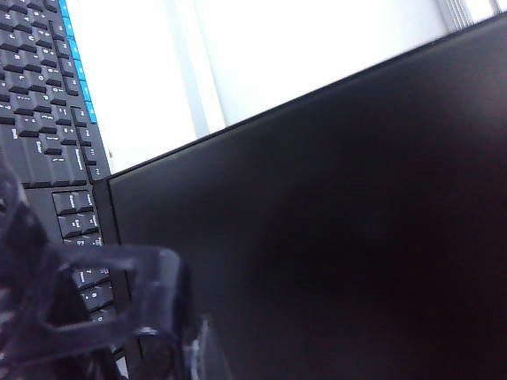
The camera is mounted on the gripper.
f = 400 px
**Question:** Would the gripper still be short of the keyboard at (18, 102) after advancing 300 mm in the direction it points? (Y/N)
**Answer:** N.

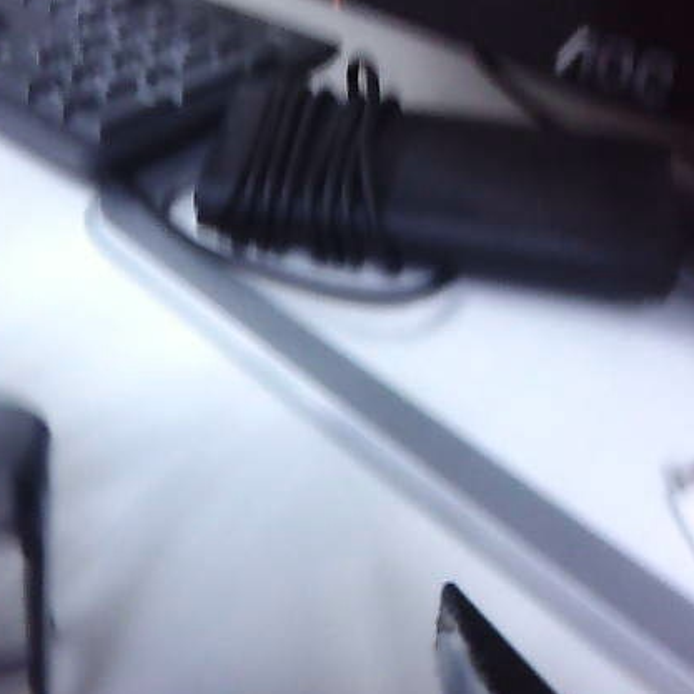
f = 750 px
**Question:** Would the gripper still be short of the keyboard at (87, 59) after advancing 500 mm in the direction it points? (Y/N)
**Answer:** N.

